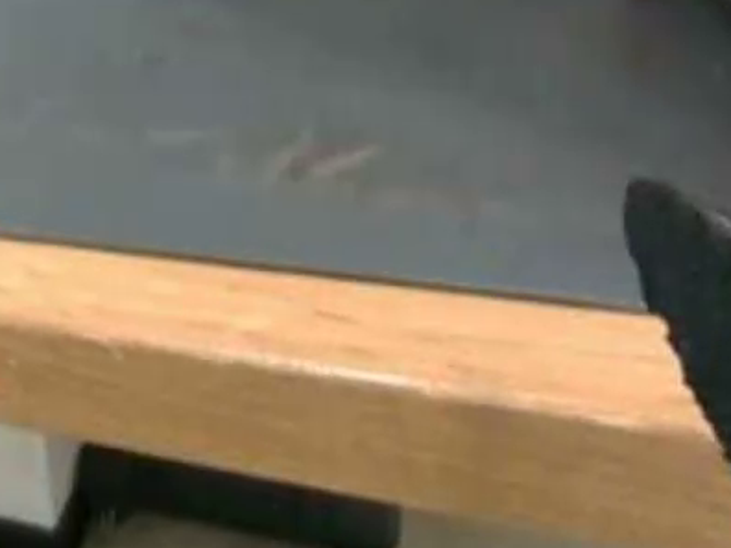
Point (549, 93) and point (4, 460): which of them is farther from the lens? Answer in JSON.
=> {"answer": "point (4, 460)"}
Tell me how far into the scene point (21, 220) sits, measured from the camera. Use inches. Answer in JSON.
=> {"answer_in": 8.4}
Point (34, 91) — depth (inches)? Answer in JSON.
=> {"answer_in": 10.7}
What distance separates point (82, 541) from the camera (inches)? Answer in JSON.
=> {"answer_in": 49.5}
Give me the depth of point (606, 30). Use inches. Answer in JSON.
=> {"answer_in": 12.7}
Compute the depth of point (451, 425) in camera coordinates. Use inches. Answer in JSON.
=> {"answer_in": 7.1}
